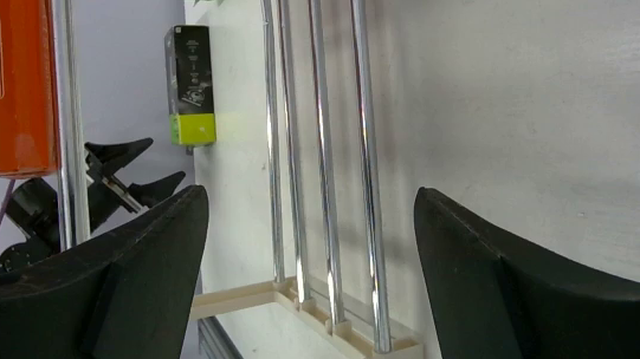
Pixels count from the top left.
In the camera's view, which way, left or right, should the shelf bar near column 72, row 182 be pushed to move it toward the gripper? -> right
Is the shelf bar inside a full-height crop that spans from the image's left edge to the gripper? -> yes
